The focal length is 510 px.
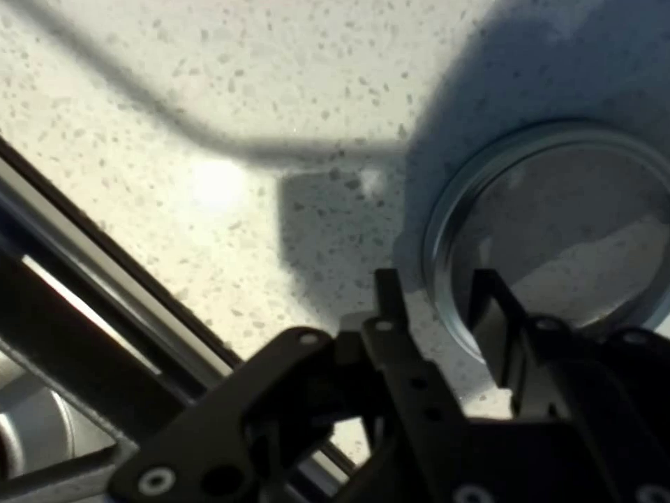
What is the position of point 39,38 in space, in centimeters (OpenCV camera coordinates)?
(-8.3, -6.0, 14.6)

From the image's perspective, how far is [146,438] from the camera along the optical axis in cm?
14.6

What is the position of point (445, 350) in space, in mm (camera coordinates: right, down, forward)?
(41, 36, 188)

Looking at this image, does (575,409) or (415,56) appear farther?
(415,56)

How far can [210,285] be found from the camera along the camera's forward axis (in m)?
0.175

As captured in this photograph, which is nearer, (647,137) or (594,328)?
(647,137)

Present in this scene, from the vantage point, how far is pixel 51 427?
0.725ft

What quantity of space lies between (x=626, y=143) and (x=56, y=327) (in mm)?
178

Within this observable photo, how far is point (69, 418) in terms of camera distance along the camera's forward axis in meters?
0.222

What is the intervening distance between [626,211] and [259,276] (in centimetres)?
12.6

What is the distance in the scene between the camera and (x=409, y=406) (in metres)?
0.091

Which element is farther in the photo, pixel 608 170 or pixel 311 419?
pixel 608 170

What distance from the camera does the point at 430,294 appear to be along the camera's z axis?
17.6cm

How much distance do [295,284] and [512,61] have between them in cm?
9.8

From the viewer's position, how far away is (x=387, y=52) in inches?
5.94

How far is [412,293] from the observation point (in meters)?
0.179

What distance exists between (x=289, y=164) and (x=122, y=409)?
86mm
